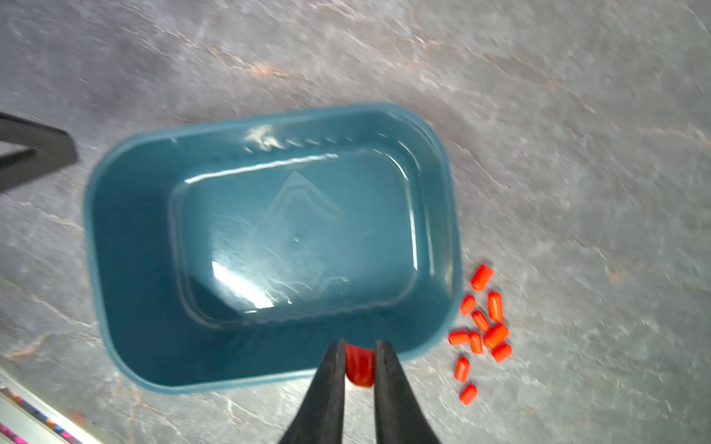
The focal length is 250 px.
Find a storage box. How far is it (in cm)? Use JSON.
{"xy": [154, 250], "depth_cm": 20.4}
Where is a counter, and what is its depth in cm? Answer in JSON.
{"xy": [577, 153], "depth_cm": 23.8}
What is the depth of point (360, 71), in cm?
22.9
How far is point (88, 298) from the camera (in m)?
0.229
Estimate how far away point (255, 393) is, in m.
0.235
